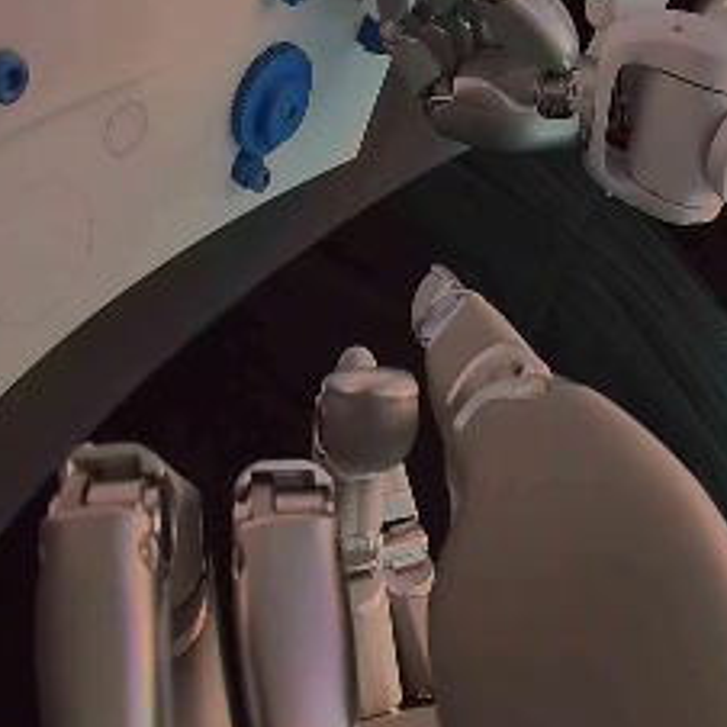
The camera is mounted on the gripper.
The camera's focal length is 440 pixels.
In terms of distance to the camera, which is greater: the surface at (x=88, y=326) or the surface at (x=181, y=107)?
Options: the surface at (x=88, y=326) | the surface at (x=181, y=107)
the surface at (x=88, y=326)
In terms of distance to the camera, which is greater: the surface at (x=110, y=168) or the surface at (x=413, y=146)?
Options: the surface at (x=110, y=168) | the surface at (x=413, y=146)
the surface at (x=413, y=146)
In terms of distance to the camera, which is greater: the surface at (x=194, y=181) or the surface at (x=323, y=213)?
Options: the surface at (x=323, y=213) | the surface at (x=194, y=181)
the surface at (x=323, y=213)
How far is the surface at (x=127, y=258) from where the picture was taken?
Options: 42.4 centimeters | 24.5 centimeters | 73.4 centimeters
24.5 centimeters
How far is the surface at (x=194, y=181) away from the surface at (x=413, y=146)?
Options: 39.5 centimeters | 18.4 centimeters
39.5 centimeters
